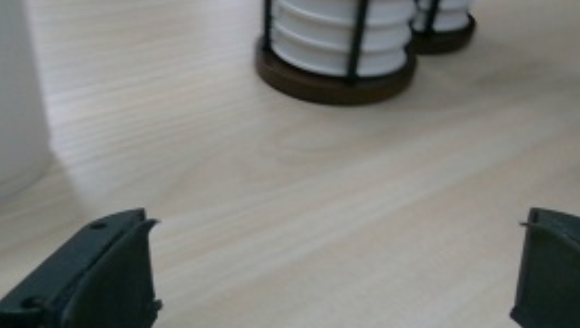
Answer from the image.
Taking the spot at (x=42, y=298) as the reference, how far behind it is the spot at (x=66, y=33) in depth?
approx. 28.1 centimeters
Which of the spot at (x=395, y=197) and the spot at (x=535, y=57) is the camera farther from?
the spot at (x=535, y=57)
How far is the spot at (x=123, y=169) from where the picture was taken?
approx. 22.8 centimeters
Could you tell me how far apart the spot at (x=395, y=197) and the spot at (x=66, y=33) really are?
approx. 26.4 centimeters
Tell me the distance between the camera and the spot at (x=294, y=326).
approx. 16.3 centimeters
